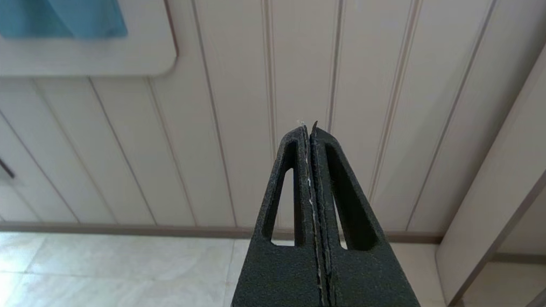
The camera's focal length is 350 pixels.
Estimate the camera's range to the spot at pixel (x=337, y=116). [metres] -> roughly 0.718 metres
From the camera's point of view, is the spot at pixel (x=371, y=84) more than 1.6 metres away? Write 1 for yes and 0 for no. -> 0
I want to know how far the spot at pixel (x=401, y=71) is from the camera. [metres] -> roughly 0.639 metres
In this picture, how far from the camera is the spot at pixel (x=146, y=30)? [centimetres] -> roughly 59.1 centimetres
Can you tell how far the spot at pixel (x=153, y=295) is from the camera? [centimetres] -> roughly 91.6 centimetres
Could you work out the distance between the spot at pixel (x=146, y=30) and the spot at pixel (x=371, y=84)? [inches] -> roughly 16.3 inches
